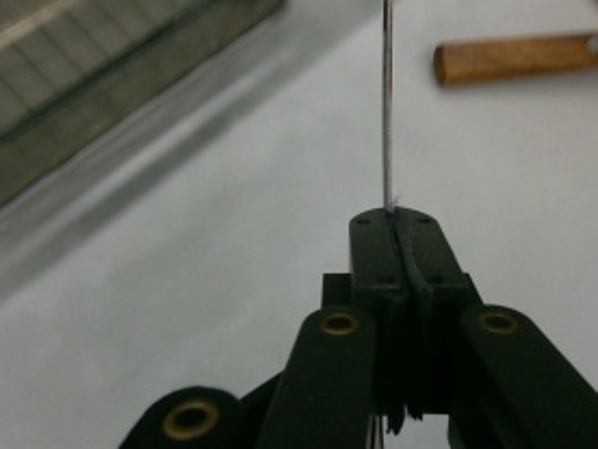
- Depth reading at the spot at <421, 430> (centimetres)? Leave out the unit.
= 14.7
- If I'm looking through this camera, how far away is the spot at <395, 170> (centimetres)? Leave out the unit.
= 17.0
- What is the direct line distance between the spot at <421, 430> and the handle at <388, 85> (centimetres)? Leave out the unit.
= 12.2
